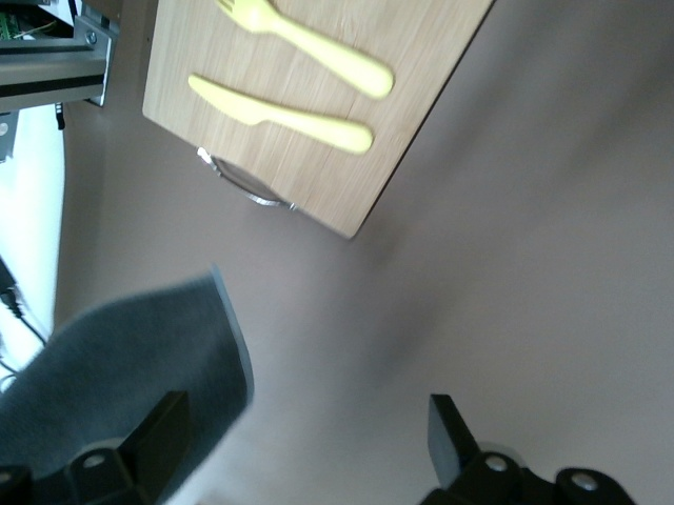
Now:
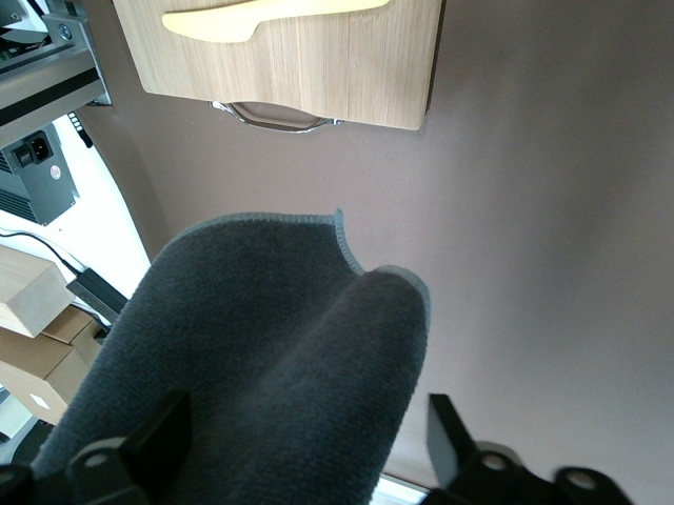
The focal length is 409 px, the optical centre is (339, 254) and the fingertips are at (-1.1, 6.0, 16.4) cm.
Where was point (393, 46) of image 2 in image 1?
[354, 178]
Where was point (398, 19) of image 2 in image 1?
[364, 165]
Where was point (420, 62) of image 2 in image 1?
[368, 197]
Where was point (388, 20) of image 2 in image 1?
[357, 162]
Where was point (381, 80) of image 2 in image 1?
[338, 195]
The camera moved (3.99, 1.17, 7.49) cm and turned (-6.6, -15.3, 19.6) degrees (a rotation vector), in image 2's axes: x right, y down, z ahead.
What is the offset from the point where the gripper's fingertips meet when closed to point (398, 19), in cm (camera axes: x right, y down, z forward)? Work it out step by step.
In image 1: (364, 165)
Lens distortion: small
Corrected for the turn = (364, 165) rotated by (6.6, 15.3, -19.6) degrees = (436, 87)
Parallax in y = 87 − 19 = 68 px
Pixels from centre = 87 − 254 = -167 px
Depth = (focal length × move down − pixels from centre × move ahead) / parallax = (409 × 1.17 − (-167) × 7.49) / 68 = (478.53 − (-1250.83)) / 68 = 1729.36 / 68 = 25.4 cm
Right of the camera ≈ 3.7 cm
Down from the camera ≈ -14.8 cm
From the fingertips = (right, down, depth) − fingertips = (3.7, -14.8, 25.4) − (-1.1, 6.0, 16.4) = (4.8, -20.8, 9.0) cm
Between the fingers? no
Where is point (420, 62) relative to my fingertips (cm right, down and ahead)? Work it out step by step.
In image 1: (368, 197)
Lens distortion: small
Corrected for the turn = (368, 197) rotated by (6.6, 15.3, -19.6) degrees = (451, 118)
Parallax in y = 118 − 62 = 56 px
Pixels from centre = 118 − 254 = -136 px
Depth = (focal length × move down − pixels from centre × move ahead) / parallax = (409 × 1.17 − (-136) × 7.49) / 56 = (478.53 − (-1018.64)) / 56 = 1497.17 / 56 = 26.7 cm
Right of the camera ≈ 5.4 cm
Down from the camera ≈ -12.7 cm
From the fingertips = (right, down, depth) − fingertips = (5.4, -12.7, 26.7) − (-1.1, 6.0, 16.4) = (6.5, -18.7, 10.3) cm
Between the fingers? no
